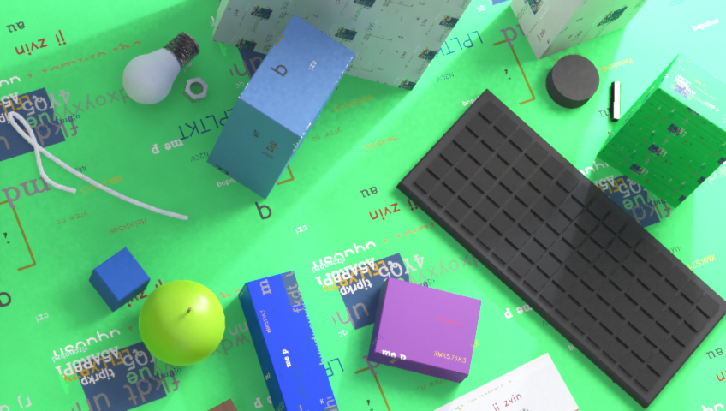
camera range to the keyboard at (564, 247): 2.37 m
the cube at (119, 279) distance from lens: 2.25 m
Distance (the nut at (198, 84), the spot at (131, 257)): 0.19 m
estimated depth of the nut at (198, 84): 2.36 m
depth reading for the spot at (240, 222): 2.33 m
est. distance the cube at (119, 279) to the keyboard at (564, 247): 0.41 m
